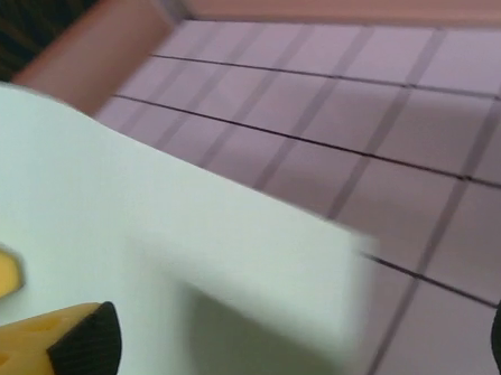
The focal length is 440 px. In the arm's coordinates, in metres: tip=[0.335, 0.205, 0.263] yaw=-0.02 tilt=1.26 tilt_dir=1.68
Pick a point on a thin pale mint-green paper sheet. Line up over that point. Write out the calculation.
Thin pale mint-green paper sheet: at (235, 290)
Spot straight below the gripper: (306, 324)
Error right in the picture: about -0.016 m
Error up in the picture: about 0.011 m
Picture right, in the arm's axes = (cos(yaw), sin(yaw)) = (cos(-0.02), sin(-0.02)) = (1.000, -0.020)
Picture up, in the arm's axes = (-sin(yaw), cos(yaw)) = (0.020, 1.000)
Move = error right * picture right + error up * picture up = -0.016 * (1.000, -0.020) + 0.011 * (0.020, 1.000) = (-0.016, 0.011) m
Goal = tip + move = (0.335, 0.205) + (-0.016, 0.011) = (0.319, 0.216) m
Distance to move = sqrt((-0.016)^2 + 0.011^2) = 0.019 m
Lined up already (within 0.02 m)? 0.019 < 0.02, so yes
